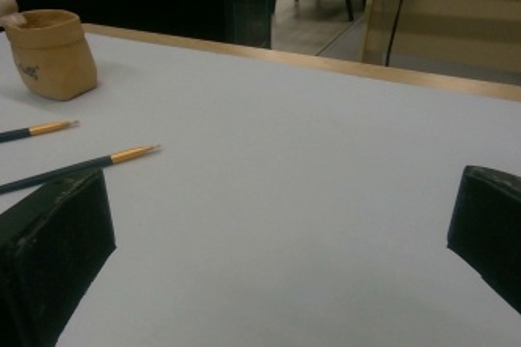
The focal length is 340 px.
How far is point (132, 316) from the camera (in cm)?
18.0
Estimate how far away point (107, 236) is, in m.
0.085
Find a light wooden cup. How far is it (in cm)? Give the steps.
Pixel: (52, 57)
Edges: (16, 66), (86, 41)
Apparent size = √((86 − 16)² + (66 − 41)²) = 74 px
Actual size ≈ 8.0 cm
Distance = focal length × actual size / apparent size = 340 × 8.0 / 74 = 36.8 cm
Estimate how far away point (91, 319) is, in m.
0.179
